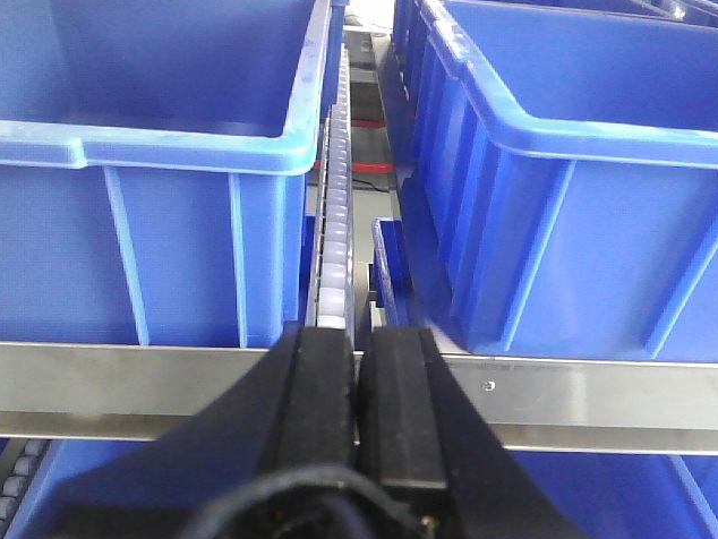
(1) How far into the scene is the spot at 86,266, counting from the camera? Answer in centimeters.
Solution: It's about 32.5cm away.
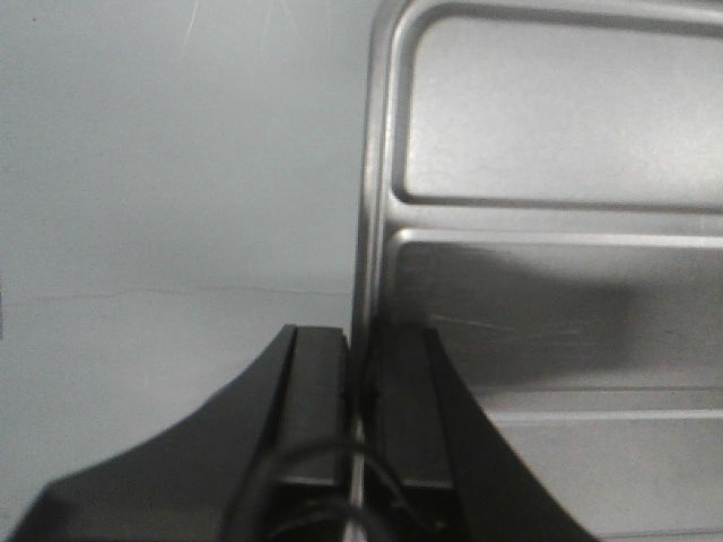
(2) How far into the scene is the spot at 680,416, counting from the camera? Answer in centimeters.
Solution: It's about 13.6cm away.
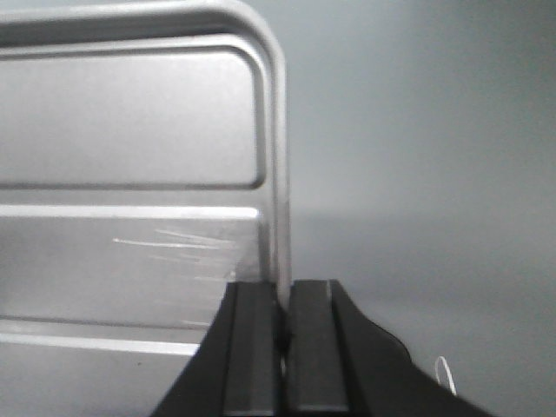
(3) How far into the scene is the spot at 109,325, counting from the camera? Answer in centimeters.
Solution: It's about 14.4cm away.
